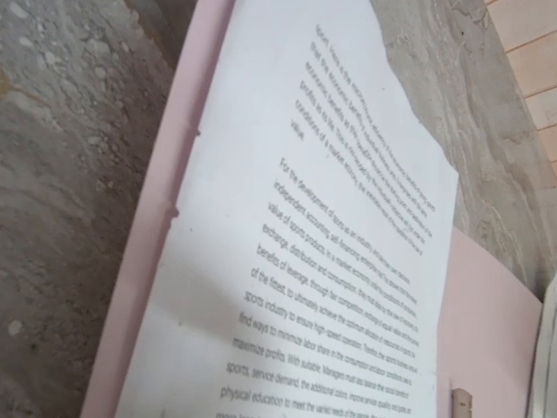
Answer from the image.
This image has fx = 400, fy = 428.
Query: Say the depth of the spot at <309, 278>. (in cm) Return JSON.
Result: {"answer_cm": 14.4}
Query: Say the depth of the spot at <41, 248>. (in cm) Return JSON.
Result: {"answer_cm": 9.3}
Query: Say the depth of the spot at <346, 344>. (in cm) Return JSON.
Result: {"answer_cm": 16.2}
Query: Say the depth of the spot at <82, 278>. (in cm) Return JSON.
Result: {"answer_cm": 10.0}
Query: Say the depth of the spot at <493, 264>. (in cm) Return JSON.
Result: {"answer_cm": 37.3}
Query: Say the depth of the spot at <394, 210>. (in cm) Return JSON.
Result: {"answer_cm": 21.2}
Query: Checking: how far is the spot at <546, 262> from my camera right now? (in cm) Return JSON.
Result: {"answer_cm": 53.4}
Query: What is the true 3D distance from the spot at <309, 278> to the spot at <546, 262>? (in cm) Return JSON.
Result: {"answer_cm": 49.2}
